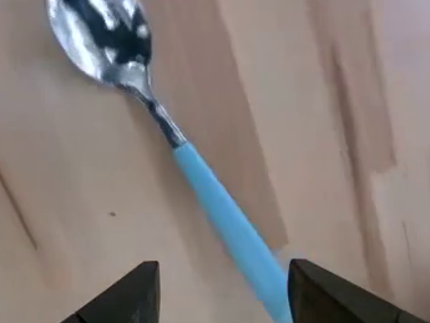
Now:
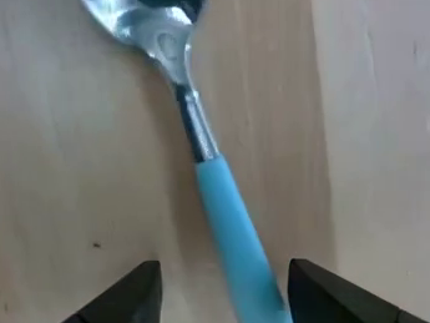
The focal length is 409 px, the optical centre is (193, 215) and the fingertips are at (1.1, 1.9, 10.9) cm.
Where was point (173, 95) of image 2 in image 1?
[146, 108]
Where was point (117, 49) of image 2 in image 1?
[105, 88]
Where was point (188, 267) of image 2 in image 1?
[180, 219]
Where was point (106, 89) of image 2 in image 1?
[102, 114]
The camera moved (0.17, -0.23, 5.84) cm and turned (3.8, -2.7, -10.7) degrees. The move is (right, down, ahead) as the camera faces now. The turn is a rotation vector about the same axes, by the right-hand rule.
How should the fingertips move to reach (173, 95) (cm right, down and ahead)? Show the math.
Match in image 1: (146, 108)
Lens distortion: small
Without the rotation = (146, 108) rotated by (-3.8, 2.7, 10.7) degrees = (184, 132)
Disparity in y = 132 − 95 = 37 px
Pixels from centre = 132 − 215 = -83 px
Depth = (focal length × move down − pixels from centre × move ahead) ÷ disparity = (409 × (-0.23) − (-83) × 5.84) ÷ 37 = (-94.07 − (-484.72)) ÷ 37 = 390.65 ÷ 37 = 10.6 cm
Right of the camera = (x − centre x) × depth ÷ focal length = (173 − 193) × 10.6 ÷ 409 = -0.5 cm
Down from the camera = (y − centre y) × depth ÷ focal length = (95 − 215) × 10.6 ÷ 409 = -3.1 cm
From the fingertips = (right, down, depth) − fingertips = (-0.5, -3.1, 10.6) − (1.1, 1.9, 10.9) = (-1.6, -5.0, -0.3) cm
Between the fingers? no
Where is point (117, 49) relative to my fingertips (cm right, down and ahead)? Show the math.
Match in image 1: (105, 88)
Lens distortion: small
Without the rotation = (105, 88) rotated by (-3.8, 2.7, 10.7) degrees = (148, 106)
Disparity in y = 106 − 49 = 57 px
Pixels from centre = 106 − 215 = -109 px
Depth = (focal length × move down − pixels from centre × move ahead) ÷ disparity = (409 × (-0.23) − (-109) × 5.84) ÷ 57 = (-94.07 − (-636.56)) ÷ 57 = 542.49 ÷ 57 = 9.5 cm
Right of the camera = (x − centre x) × depth ÷ focal length = (117 − 193) × 9.5 ÷ 409 = -1.8 cm
Down from the camera = (y − centre y) × depth ÷ focal length = (49 − 215) × 9.5 ÷ 409 = -3.9 cm
From the fingertips = (right, down, depth) − fingertips = (-1.8, -3.9, 9.5) − (1.1, 1.9, 10.9) = (-2.9, -5.8, -1.4) cm
Between the fingers? no
